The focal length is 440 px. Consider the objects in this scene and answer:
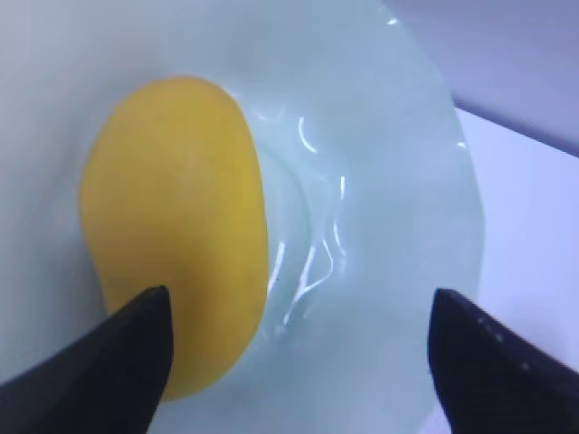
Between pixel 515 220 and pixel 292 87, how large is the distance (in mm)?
187

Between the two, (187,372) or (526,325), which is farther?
(526,325)

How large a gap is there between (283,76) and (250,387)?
145 mm

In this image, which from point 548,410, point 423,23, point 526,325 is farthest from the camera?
point 526,325

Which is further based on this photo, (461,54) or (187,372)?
(461,54)

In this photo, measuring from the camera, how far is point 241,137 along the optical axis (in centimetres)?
16.5

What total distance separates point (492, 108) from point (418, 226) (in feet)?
0.389

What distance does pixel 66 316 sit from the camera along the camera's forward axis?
6.93 inches

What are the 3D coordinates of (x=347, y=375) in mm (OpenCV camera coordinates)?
(28, 85, 217)

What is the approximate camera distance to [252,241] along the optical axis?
0.532 ft

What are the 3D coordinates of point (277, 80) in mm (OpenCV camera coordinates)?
(-6, -54, 202)

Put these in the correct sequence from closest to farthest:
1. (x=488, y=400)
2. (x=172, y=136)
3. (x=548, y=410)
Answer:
(x=548, y=410) → (x=488, y=400) → (x=172, y=136)

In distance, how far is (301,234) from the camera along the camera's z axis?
224mm

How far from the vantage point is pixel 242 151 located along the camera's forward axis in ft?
0.537

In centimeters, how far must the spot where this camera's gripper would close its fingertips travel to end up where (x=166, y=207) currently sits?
5.7

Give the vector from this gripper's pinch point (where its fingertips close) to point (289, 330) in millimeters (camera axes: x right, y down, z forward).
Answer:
(-2, 31, 92)

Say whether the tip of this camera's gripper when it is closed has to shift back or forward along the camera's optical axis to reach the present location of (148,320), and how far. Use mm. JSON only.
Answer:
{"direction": "back", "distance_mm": 18}

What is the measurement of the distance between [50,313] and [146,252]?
0.061 m

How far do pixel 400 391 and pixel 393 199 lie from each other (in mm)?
90

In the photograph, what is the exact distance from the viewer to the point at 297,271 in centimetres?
22.1

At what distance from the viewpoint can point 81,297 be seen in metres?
0.178

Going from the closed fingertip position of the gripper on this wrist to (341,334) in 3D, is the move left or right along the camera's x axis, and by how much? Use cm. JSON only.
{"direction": "right", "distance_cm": 2.3}

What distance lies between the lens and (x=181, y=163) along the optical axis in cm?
14.6

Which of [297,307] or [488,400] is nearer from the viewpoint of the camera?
[488,400]

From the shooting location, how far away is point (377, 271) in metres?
0.218

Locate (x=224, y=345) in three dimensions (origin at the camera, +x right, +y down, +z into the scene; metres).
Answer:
(-0.023, 0.052, 0.160)

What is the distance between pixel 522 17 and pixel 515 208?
14.3 cm
